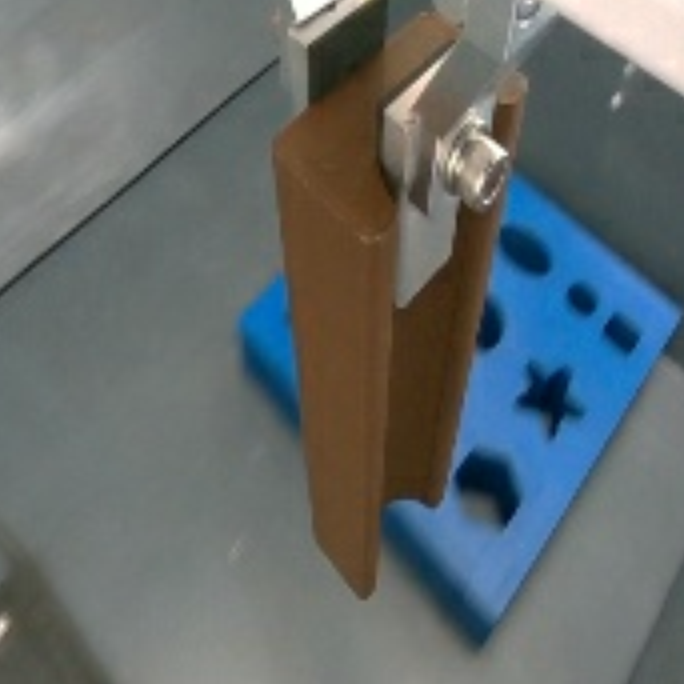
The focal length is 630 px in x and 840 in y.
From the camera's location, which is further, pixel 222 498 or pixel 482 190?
pixel 222 498

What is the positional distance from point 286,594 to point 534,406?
198 millimetres

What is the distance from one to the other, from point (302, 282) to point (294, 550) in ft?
0.978

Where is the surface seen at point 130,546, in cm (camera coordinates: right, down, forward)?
(-14.4, 10.4, 42.4)

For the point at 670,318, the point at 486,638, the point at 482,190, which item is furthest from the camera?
the point at 670,318

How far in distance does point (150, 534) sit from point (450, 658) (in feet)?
0.688

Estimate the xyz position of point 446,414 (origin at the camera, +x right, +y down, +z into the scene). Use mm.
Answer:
(36, 19, 214)

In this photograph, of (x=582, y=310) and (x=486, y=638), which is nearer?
(x=486, y=638)

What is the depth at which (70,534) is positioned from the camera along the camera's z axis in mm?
427

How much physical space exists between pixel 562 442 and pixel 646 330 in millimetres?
99

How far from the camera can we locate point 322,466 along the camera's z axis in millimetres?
203

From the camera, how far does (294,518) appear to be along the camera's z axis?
0.434m

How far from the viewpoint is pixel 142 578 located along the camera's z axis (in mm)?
415

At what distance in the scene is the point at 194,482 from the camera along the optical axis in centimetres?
44.4

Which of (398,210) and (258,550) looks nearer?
(398,210)

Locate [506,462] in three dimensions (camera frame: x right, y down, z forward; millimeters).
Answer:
(105, 58, 400)

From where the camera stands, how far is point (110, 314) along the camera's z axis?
505 mm

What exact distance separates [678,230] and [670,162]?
0.127 ft

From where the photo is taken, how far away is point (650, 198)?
0.459 m

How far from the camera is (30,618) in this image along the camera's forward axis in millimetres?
395

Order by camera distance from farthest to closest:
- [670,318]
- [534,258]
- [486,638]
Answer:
[534,258], [670,318], [486,638]

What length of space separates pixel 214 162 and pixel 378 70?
0.465 metres

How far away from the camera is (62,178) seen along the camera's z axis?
531mm
